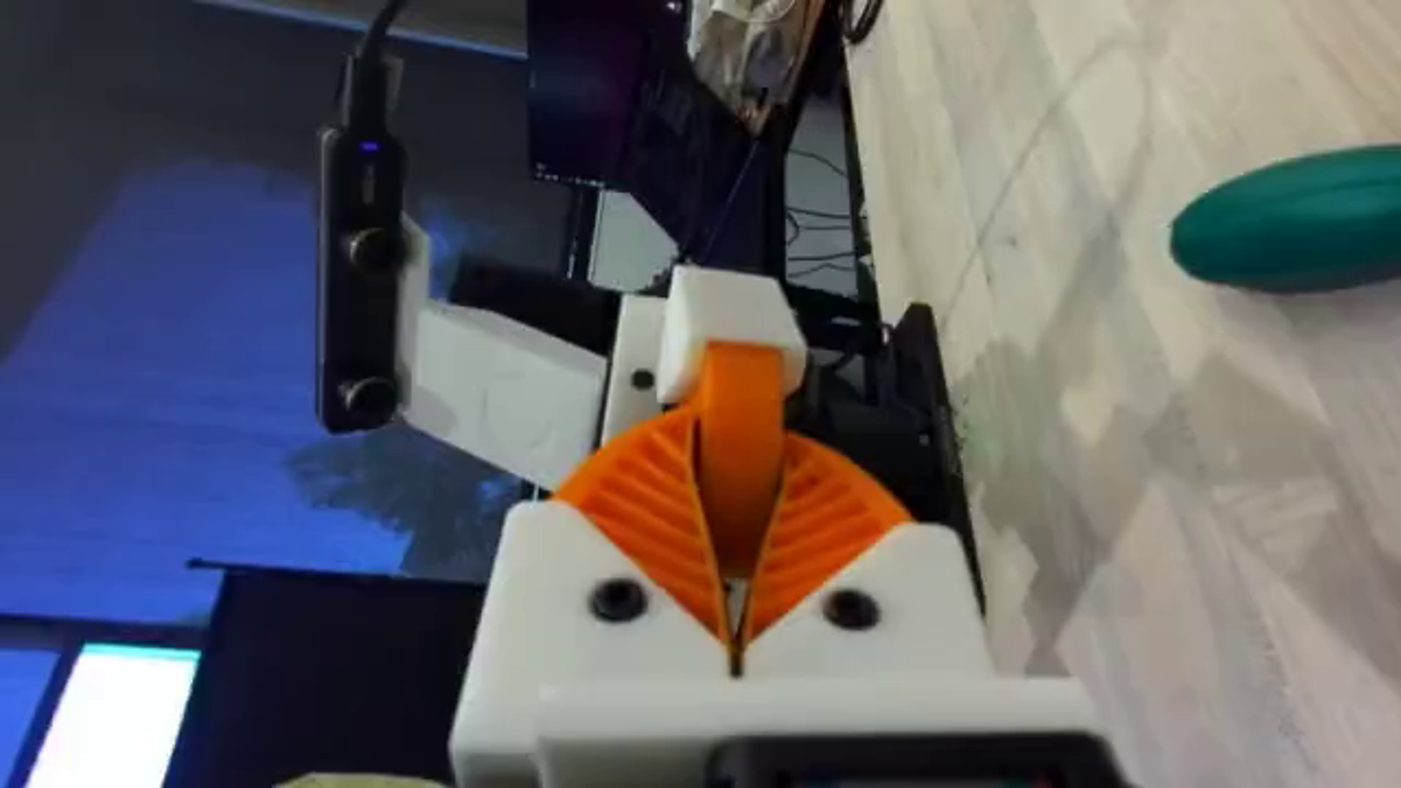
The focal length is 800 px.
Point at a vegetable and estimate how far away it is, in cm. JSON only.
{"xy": [1292, 215], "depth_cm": 20.7}
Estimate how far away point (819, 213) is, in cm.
242.2
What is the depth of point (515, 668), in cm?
12.4
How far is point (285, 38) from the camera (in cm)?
298.5
